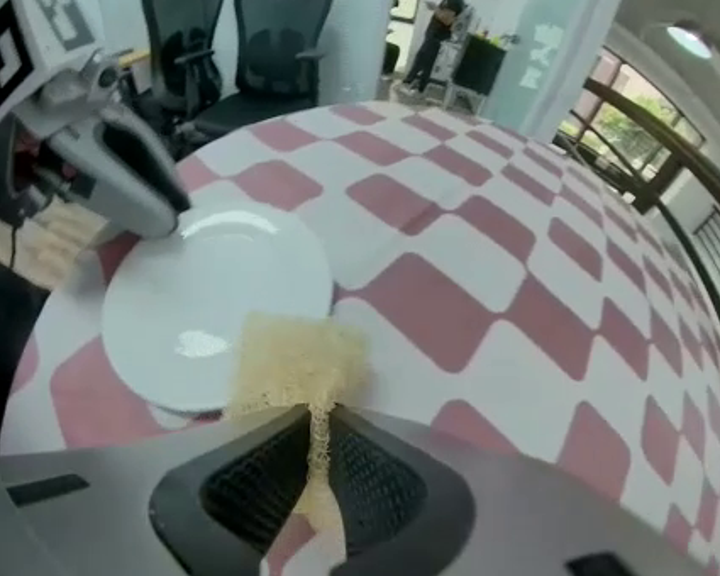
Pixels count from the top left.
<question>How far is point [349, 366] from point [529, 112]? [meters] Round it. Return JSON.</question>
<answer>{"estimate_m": 1.80}</answer>
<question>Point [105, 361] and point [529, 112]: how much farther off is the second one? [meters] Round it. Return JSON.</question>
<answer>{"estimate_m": 1.07}</answer>
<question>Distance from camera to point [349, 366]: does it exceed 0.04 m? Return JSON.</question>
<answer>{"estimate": true}</answer>
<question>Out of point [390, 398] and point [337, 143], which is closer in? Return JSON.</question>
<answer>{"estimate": "point [390, 398]"}</answer>
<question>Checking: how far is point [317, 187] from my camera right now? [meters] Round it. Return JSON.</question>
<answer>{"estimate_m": 0.23}</answer>
